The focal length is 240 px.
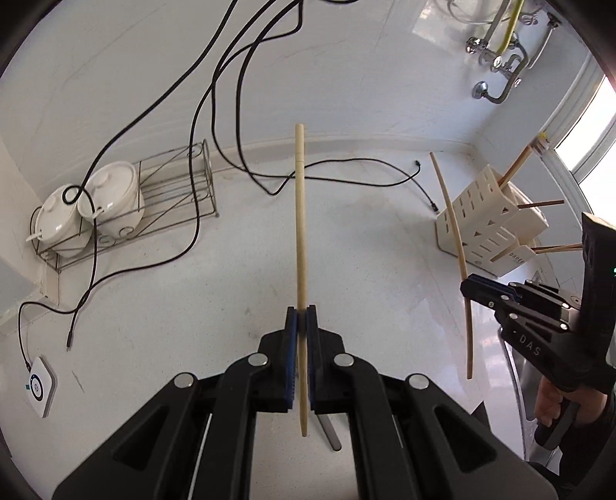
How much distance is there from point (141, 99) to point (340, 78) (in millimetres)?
290

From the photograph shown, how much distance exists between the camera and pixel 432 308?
12.73 inches

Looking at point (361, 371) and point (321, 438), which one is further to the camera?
point (321, 438)

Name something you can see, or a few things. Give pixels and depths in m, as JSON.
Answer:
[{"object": "counter", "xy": [347, 246], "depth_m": 0.343}]

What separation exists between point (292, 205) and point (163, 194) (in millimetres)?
210

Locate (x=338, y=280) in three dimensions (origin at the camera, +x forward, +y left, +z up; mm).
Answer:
(317, -46, -31)

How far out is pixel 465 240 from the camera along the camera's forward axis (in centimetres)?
33.7

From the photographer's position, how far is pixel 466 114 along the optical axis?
17.71 inches

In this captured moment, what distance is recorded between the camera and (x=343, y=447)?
21.7cm

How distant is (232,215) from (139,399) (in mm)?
284

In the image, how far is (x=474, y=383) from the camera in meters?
0.28

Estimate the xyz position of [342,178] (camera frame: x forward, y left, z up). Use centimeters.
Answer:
(40.7, -6.8, 14.3)

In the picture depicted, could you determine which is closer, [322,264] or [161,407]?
[161,407]

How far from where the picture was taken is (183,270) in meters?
0.28

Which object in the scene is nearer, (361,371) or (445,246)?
(361,371)

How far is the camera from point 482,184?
27.8 centimetres

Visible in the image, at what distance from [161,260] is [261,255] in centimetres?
14.0

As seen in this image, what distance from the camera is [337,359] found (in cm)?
7.6
